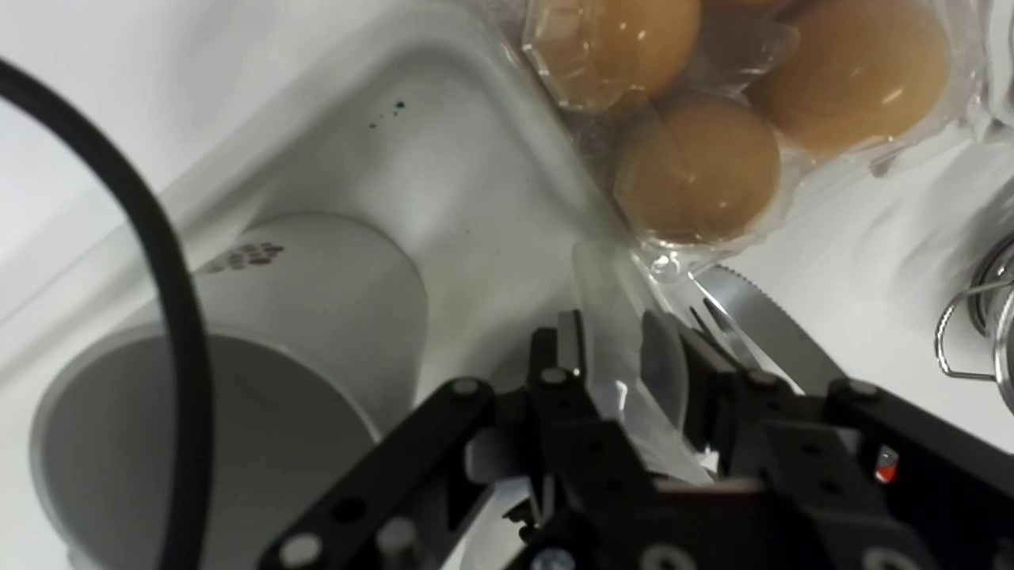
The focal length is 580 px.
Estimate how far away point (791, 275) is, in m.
0.222
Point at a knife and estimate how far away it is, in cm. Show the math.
Position in the image: (780, 341)
Edges: (755, 342), (786, 313)
Apparent size = √((786 − 755)² + (342 − 313)²) = 42 px
Physical size ≈ 1.6 cm
Distance = focal length × physical size ÷ apparent size = 580 × 1.6 ÷ 42 = 22.1 cm
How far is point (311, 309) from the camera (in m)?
0.136
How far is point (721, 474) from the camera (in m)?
0.131
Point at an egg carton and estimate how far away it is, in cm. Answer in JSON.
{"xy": [748, 56], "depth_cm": 14.6}
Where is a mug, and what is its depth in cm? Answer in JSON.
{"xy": [349, 277], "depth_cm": 16.4}
